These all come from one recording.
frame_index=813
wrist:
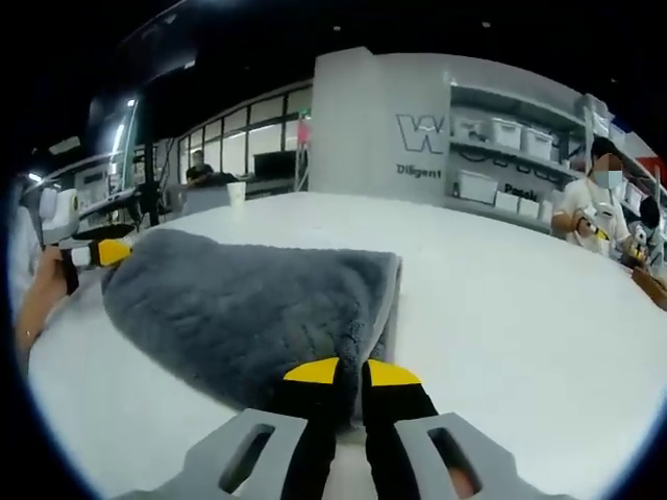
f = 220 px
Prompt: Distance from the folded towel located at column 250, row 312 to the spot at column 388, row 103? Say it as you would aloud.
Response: Two hundred eighty-one centimetres.

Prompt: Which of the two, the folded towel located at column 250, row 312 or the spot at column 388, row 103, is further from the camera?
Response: The spot at column 388, row 103.

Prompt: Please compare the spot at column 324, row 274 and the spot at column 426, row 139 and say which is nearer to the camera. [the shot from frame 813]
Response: The spot at column 324, row 274.

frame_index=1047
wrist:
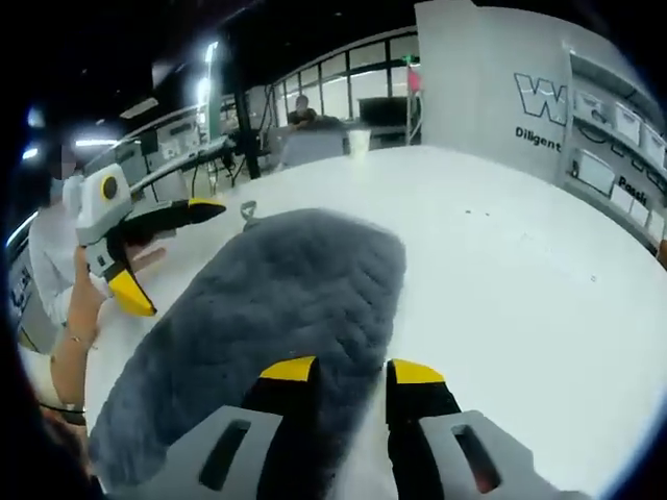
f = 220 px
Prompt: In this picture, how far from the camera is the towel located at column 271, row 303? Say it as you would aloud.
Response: Fourteen centimetres.

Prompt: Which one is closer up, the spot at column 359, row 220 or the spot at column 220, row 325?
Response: The spot at column 220, row 325.

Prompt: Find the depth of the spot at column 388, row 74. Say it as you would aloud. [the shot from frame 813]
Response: One hundred ninety-five centimetres.

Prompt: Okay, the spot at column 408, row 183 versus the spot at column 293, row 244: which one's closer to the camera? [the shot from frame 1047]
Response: The spot at column 293, row 244.

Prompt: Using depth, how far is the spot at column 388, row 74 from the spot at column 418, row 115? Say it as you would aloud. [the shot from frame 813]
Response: Sixty-nine centimetres.

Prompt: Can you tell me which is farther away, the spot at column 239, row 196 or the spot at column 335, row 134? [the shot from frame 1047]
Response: The spot at column 335, row 134.

